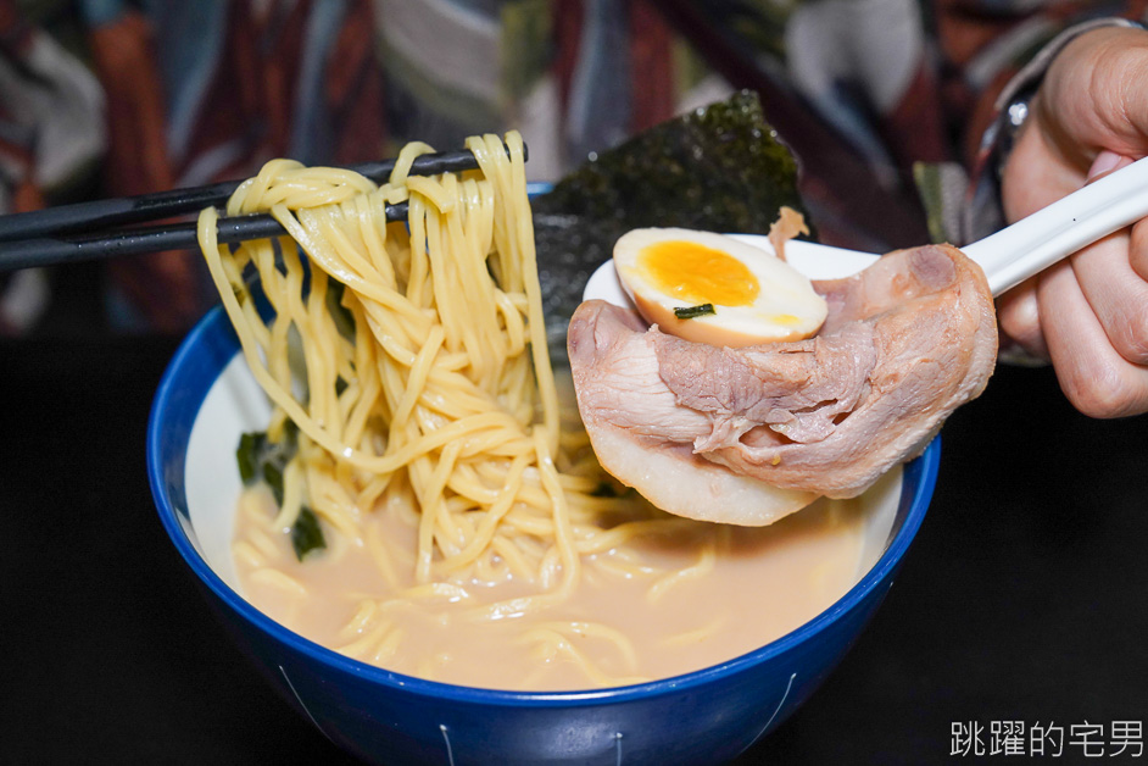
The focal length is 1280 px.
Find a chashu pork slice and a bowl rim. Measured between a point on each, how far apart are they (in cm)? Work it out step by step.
Chashu pork slice: at (787, 392), depth ≈ 31.1 cm
Bowl rim: at (451, 690), depth ≈ 26.9 cm
Gap across the image ≈ 10.0 cm
Depth gap = 31.1 - 26.9 = 4.2 cm
Total distance = √(gap across the image² + depth gap²) = √(10.0² + 4.2²) = 10.8 cm
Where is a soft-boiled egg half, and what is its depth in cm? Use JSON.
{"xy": [714, 287], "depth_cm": 33.3}
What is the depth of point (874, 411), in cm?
30.9
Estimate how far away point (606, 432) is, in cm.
31.6
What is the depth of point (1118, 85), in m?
0.34
